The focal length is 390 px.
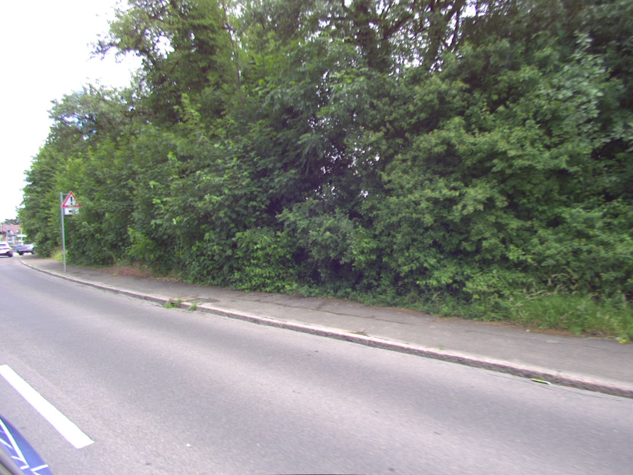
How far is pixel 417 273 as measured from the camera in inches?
301

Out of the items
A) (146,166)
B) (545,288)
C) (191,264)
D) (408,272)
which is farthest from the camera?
(146,166)

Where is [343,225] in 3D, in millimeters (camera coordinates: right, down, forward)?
(570, -233, 8214)

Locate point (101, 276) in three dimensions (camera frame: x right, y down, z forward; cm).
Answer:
(-832, 149, 1541)

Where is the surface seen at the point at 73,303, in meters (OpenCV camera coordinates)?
(-5.92, 1.56, 9.69)

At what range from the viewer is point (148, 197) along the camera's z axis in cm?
1298

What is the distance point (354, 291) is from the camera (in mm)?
8791

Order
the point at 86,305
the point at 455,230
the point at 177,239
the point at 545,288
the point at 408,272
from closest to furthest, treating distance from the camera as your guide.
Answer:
the point at 545,288
the point at 455,230
the point at 408,272
the point at 86,305
the point at 177,239

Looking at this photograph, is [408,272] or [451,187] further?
[408,272]

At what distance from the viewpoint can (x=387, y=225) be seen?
8.64 m

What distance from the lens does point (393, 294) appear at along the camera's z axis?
823 cm

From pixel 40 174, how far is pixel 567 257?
3768 cm

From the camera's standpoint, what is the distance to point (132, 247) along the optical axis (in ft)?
53.0

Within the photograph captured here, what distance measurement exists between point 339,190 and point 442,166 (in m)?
2.95

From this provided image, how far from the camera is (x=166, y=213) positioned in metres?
11.3

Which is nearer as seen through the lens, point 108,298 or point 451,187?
point 451,187

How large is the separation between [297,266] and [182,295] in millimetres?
3076

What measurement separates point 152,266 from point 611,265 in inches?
524

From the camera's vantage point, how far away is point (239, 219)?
448 inches

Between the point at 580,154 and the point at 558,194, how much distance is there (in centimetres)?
71

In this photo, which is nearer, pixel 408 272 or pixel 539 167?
pixel 539 167

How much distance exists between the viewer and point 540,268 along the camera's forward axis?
660 cm

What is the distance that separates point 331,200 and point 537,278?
4.48m
